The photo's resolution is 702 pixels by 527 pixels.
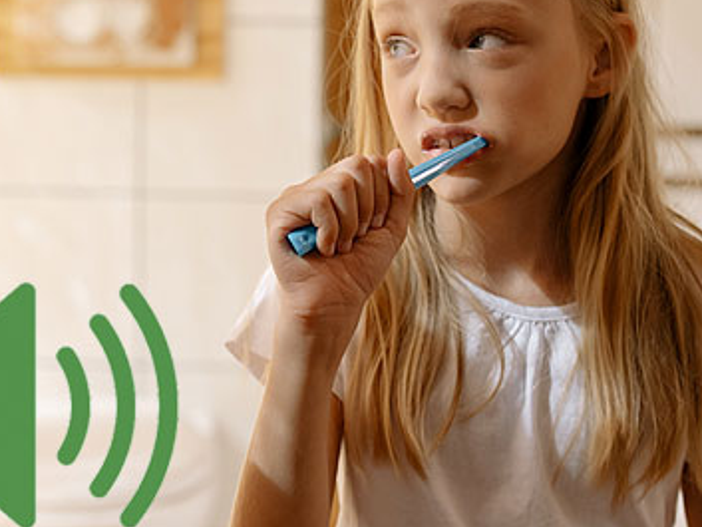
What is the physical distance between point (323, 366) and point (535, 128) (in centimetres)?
15

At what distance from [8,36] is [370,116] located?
110 cm

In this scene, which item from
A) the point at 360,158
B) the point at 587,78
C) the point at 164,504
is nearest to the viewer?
the point at 360,158

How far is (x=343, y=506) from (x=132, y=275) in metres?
1.10

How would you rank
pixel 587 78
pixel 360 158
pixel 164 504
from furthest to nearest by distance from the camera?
1. pixel 164 504
2. pixel 587 78
3. pixel 360 158

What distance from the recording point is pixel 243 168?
1.80 m

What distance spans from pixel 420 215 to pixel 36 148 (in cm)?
110

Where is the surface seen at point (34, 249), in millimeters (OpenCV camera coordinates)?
(-390, -17, 1818)

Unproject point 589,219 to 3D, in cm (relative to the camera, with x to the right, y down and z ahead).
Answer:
(12, -2, 76)

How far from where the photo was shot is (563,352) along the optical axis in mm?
766

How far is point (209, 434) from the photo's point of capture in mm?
1818

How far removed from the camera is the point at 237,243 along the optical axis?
182 cm

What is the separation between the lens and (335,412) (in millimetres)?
751

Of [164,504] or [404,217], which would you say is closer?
[404,217]

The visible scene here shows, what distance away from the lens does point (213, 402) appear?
6.08 feet

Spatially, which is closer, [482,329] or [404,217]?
[404,217]

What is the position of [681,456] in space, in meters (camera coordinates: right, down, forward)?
(0.16, 0.10, 0.76)

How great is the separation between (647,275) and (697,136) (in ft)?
3.88

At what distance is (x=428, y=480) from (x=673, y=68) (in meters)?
1.26

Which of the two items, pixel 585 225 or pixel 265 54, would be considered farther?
pixel 265 54

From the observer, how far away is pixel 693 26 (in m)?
1.89

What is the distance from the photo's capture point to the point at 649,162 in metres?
0.78

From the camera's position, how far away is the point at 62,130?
1788mm
